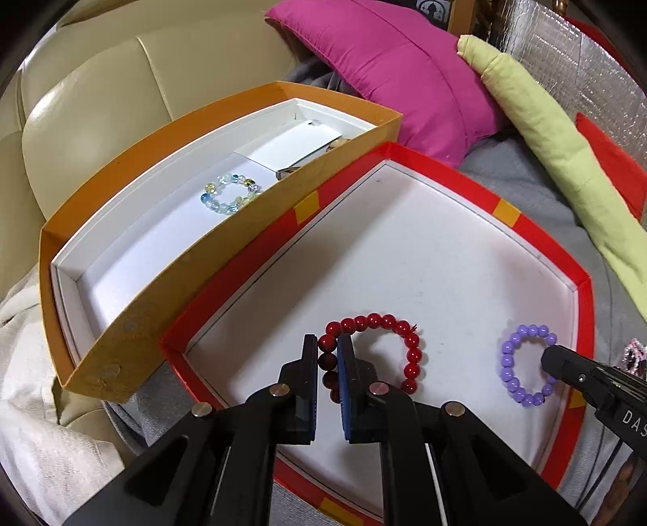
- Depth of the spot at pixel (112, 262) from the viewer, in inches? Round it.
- Around 6 in
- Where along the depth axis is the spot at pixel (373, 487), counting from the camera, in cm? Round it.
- Around 10 cm
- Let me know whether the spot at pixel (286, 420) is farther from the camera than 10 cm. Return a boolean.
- False
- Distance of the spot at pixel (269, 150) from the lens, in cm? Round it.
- Around 24 cm
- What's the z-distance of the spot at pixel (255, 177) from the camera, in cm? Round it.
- Around 22 cm
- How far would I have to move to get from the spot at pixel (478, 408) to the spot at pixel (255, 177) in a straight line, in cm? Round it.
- Around 26 cm
